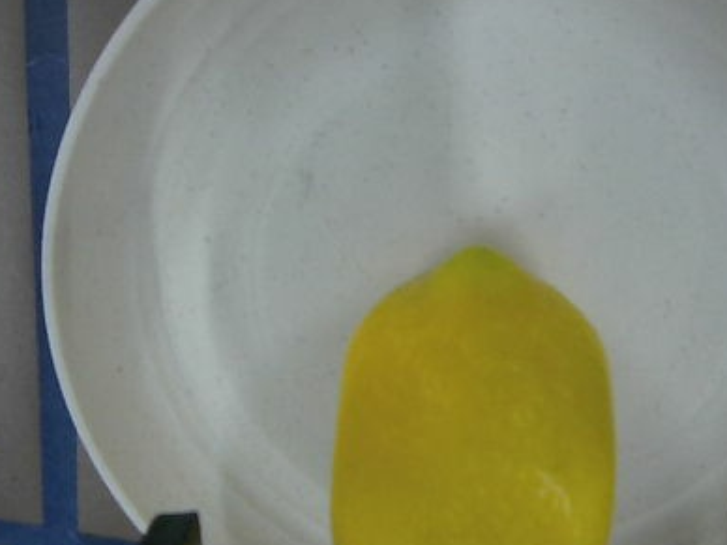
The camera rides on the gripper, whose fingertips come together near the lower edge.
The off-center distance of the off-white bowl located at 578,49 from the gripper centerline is 2.6 cm to the right.
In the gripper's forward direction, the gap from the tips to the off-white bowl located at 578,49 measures 3.5 cm.
